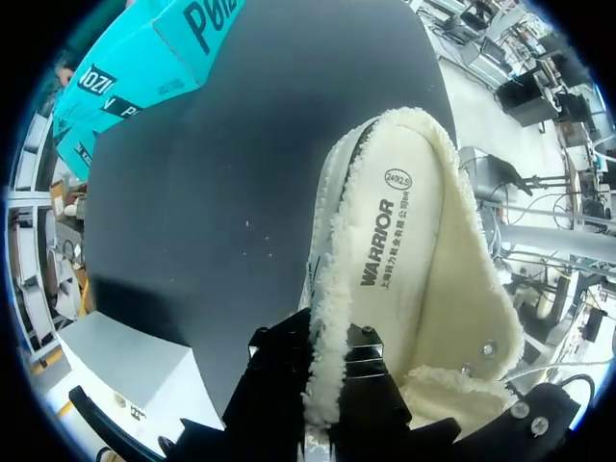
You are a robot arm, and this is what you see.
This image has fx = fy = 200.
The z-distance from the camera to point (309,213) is 24.5cm.
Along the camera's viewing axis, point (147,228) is 21.9cm out.
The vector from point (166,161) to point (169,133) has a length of 5.0cm.
